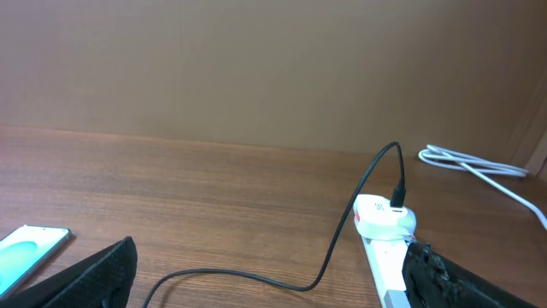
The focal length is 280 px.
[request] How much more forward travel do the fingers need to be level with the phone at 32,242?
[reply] Estimated 18.0 centimeters.
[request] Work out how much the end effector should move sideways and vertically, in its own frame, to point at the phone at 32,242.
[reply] Move the gripper 28.4 centimeters left and 16.1 centimeters down.
